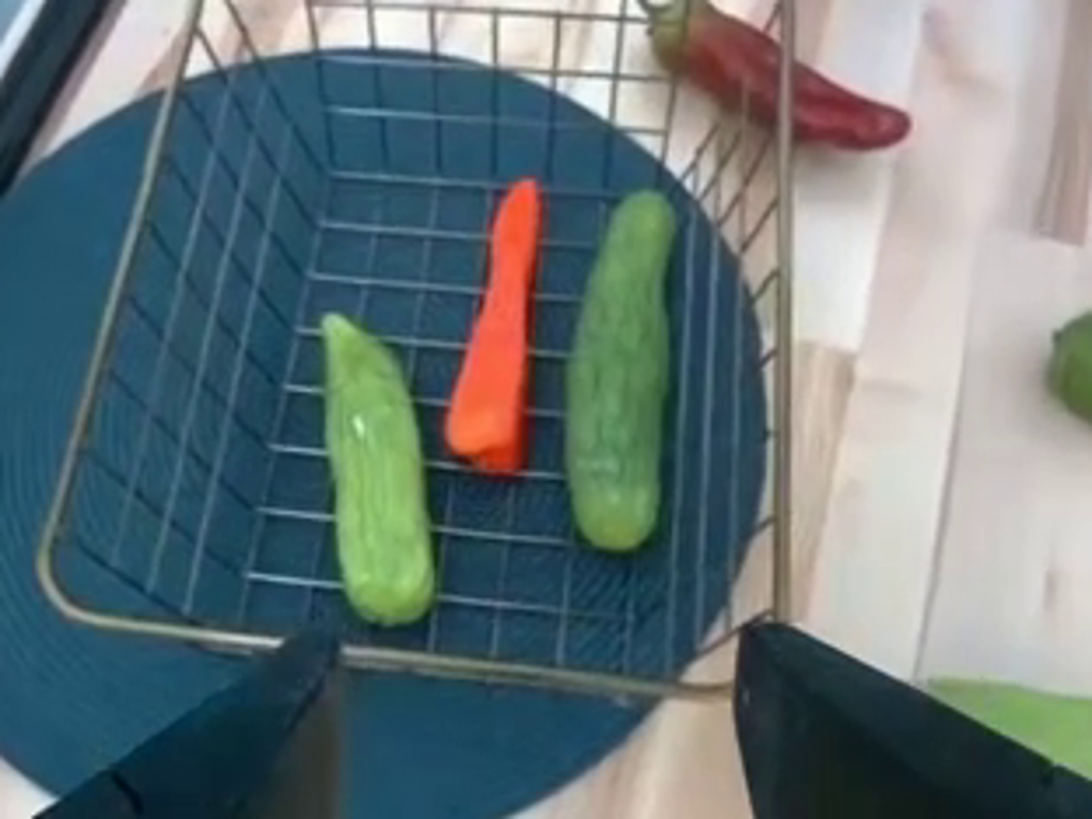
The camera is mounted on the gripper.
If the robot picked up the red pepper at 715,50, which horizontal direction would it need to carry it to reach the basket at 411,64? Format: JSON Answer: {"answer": "left"}
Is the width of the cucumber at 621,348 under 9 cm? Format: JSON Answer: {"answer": true}
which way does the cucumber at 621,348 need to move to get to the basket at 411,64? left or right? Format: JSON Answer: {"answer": "left"}
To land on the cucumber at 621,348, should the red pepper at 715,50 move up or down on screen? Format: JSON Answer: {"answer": "down"}
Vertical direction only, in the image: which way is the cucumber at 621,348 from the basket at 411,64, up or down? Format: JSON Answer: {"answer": "down"}
